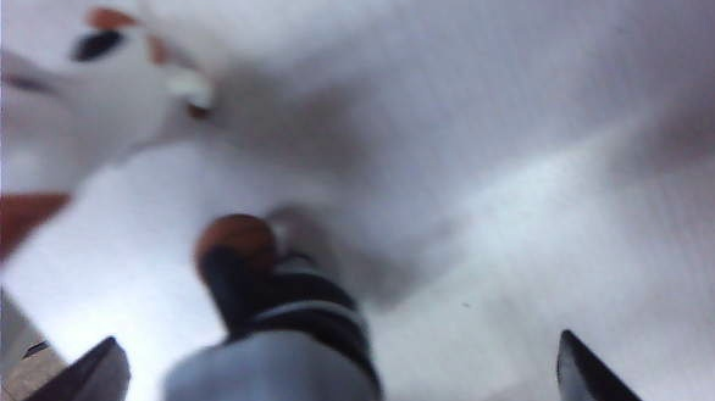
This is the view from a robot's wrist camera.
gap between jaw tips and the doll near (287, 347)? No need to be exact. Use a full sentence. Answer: The distance separating the doll near (287, 347) from the fingertips is 2 cm.
